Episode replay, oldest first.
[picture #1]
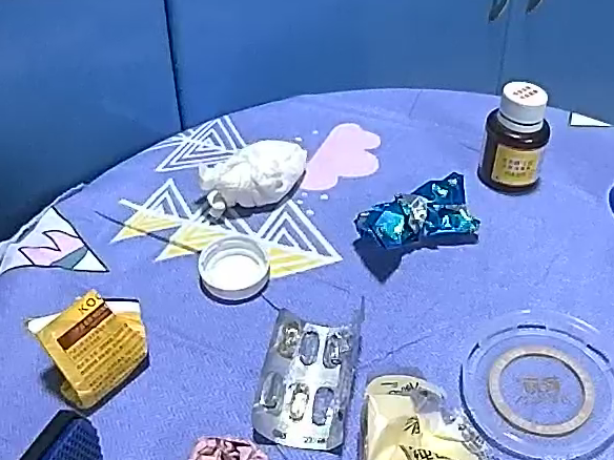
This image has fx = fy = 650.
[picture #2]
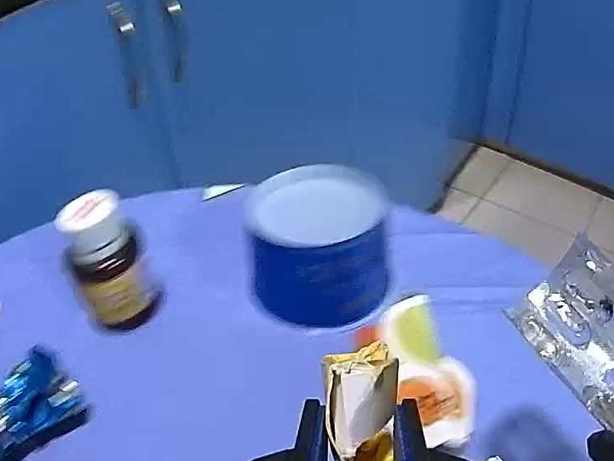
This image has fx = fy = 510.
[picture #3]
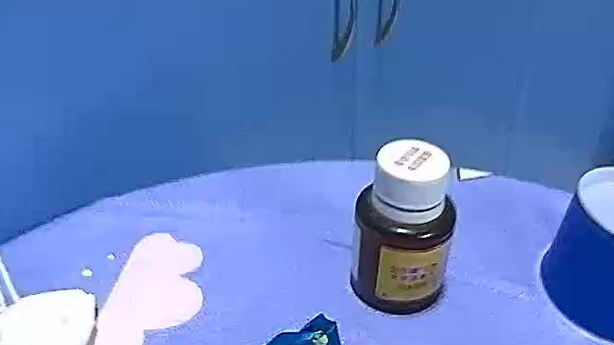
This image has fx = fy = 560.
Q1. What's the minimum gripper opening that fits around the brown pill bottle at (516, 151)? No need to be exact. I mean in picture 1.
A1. 4 cm

